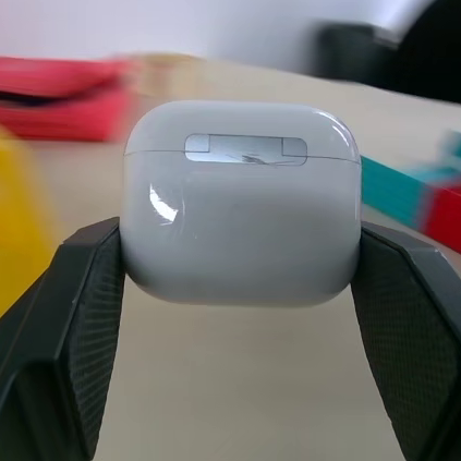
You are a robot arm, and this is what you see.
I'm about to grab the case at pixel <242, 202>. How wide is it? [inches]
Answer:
The case at pixel <242, 202>: about 2.0 in.
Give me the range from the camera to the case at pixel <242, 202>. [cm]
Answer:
About 8.6 cm.
